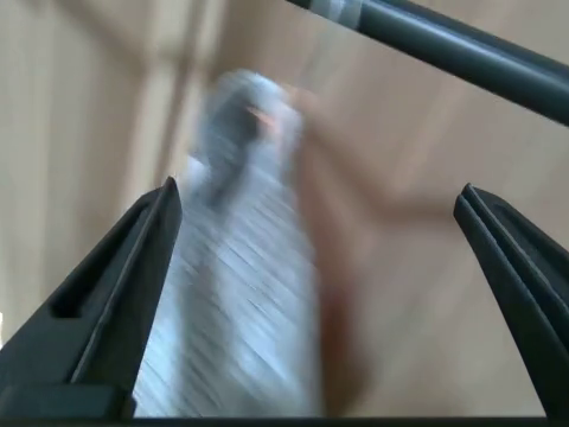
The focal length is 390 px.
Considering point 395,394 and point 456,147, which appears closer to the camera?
point 456,147

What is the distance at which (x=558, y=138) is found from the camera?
35.9 cm

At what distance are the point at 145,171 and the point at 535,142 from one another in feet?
1.612

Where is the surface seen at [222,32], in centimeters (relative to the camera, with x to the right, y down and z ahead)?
(-7.4, -21.6, 45.9)

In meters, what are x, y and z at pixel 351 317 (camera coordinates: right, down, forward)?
(0.096, 0.148, 0.548)

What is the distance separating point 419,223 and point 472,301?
4.68 inches

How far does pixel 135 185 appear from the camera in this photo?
0.591m

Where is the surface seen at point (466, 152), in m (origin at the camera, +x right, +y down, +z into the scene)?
(0.191, -0.064, 0.399)

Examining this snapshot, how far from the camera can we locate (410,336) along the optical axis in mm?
516

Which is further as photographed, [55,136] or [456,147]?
[55,136]

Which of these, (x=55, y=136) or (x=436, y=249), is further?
(x=55, y=136)

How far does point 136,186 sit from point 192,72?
207 mm

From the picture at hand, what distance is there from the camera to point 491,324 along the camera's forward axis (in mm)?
466

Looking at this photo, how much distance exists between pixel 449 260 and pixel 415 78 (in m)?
0.214

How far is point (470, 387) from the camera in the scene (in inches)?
20.14

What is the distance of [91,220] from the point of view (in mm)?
678

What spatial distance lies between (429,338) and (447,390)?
0.090m

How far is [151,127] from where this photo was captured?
0.527 metres

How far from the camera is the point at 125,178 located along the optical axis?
593 mm

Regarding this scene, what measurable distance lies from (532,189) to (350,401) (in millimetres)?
426

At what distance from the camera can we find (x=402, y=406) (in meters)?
0.569
